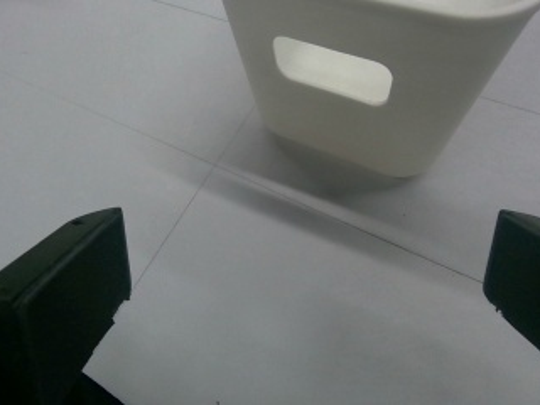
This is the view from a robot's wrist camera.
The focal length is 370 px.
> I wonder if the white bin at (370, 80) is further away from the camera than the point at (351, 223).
yes
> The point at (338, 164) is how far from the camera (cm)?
18.1cm
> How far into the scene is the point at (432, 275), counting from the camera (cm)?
15.4cm
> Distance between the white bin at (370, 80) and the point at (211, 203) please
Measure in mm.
108mm
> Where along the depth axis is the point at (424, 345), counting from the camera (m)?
0.144m
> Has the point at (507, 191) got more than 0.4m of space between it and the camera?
no
